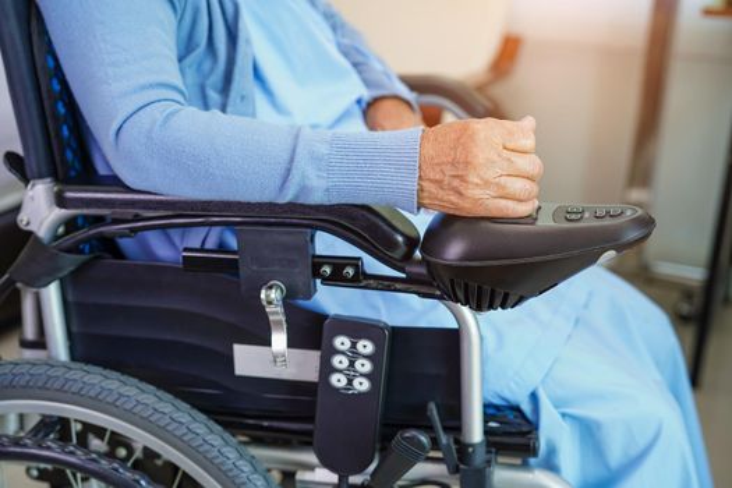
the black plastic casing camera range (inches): 38
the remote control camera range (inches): 43
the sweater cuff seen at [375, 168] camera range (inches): 40
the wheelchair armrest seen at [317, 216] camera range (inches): 41
